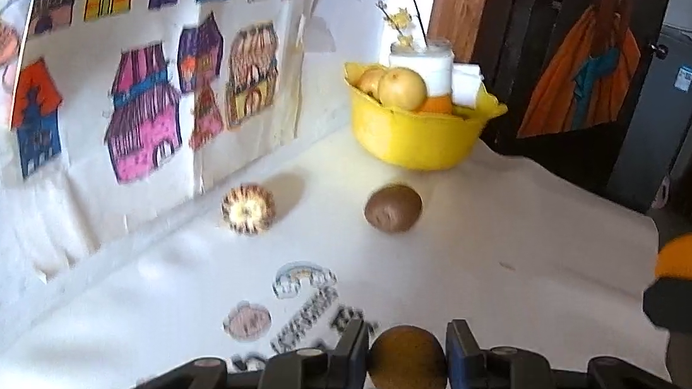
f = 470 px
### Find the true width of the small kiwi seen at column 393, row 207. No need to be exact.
0.05 m.

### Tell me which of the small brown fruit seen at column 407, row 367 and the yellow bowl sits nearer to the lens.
The small brown fruit.

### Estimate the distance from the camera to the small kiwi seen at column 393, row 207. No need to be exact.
0.47 m.

